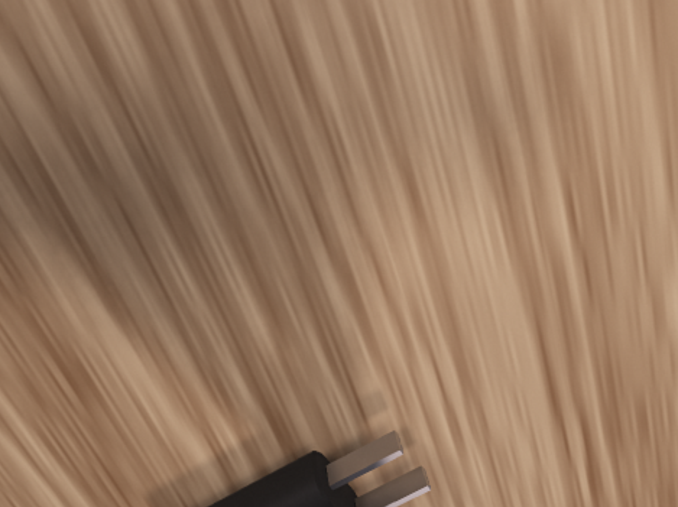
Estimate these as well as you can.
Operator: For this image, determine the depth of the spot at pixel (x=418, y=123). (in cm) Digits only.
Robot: 12.1
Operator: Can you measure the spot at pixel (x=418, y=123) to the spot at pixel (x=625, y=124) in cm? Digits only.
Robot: 3.8
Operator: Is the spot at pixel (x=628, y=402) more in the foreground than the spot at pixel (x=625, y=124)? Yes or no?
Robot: No
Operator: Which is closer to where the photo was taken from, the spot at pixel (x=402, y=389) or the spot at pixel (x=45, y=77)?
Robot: spot at pixel (x=45, y=77)
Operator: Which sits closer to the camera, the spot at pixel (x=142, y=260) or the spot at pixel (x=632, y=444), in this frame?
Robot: spot at pixel (x=142, y=260)
